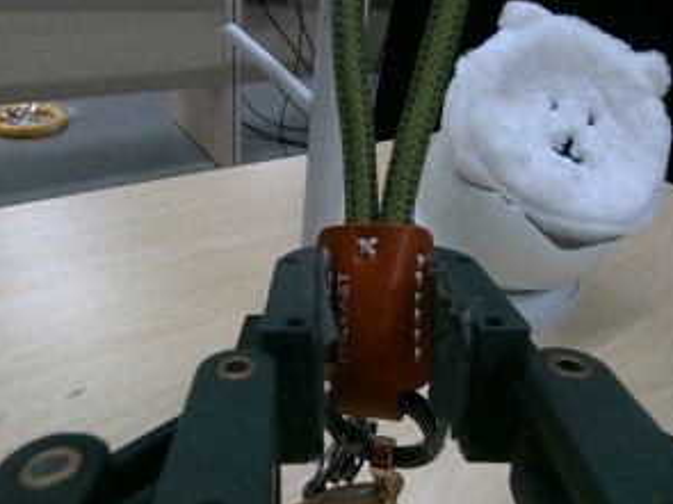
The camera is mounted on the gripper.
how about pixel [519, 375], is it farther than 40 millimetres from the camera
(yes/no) yes
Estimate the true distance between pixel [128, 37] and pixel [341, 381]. 1562 millimetres
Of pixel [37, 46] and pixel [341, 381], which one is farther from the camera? pixel [37, 46]
